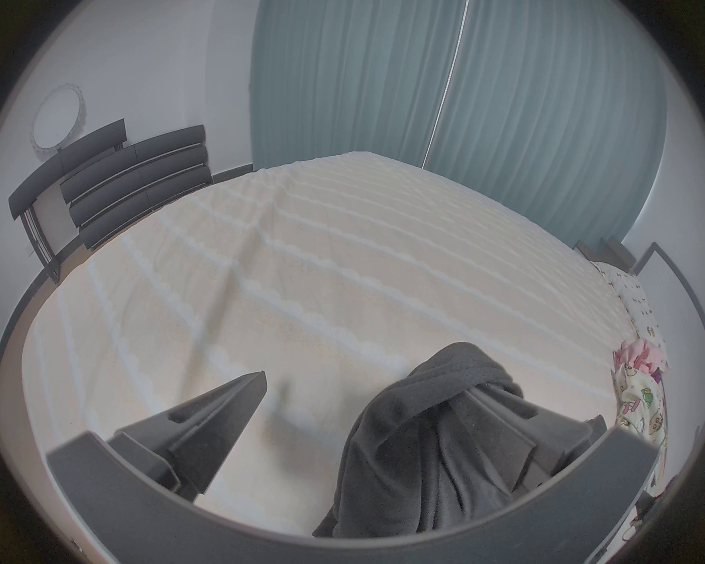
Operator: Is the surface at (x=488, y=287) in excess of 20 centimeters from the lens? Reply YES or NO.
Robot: YES
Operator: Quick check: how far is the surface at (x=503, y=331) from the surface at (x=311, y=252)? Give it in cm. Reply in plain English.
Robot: Roughly 26.9 centimeters.
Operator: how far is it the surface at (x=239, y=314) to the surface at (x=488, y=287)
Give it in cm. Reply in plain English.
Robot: Roughly 33.2 centimeters in a straight line.
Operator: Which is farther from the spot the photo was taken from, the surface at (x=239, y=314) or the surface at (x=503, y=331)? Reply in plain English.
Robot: The surface at (x=503, y=331) is the farther one.
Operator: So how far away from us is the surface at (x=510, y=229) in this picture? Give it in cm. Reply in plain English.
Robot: Depth: 50.1 centimeters.
